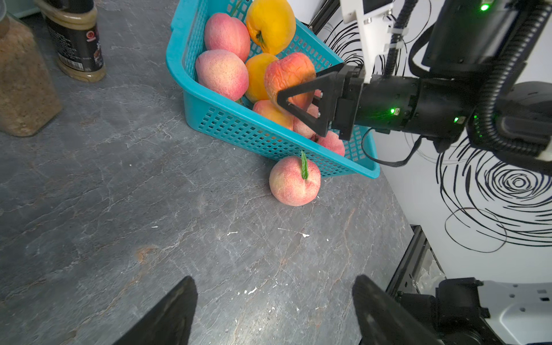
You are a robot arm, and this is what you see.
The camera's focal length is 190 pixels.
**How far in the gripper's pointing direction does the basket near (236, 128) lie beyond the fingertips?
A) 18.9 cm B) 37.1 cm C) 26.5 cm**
A

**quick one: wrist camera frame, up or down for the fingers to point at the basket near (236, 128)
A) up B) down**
A

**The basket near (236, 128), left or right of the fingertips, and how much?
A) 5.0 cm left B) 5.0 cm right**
A

